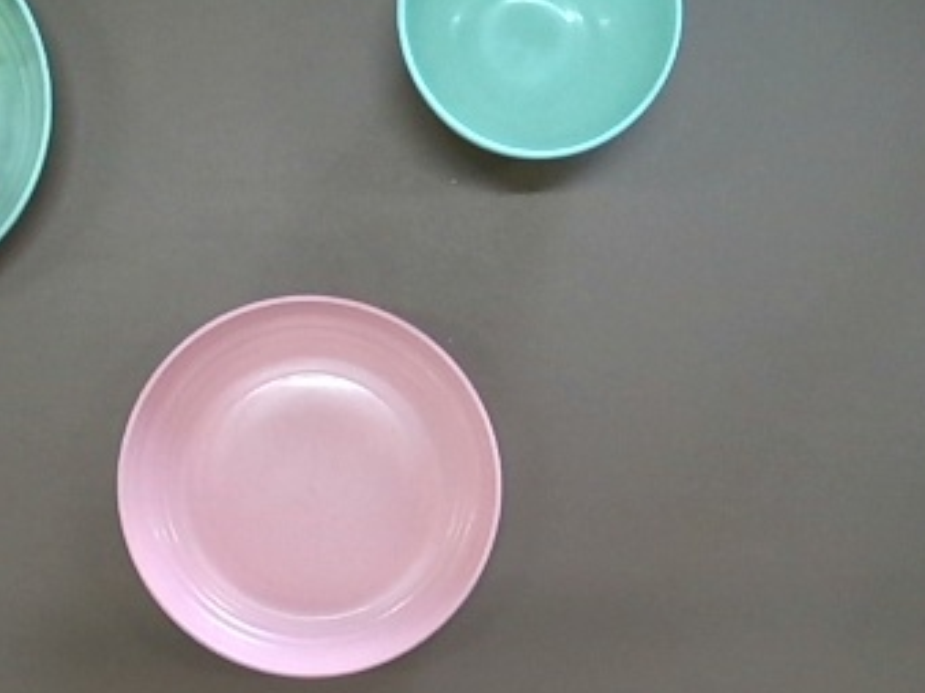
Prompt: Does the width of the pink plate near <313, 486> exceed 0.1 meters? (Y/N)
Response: Y

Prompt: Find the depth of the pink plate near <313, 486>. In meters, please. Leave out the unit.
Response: 0.573

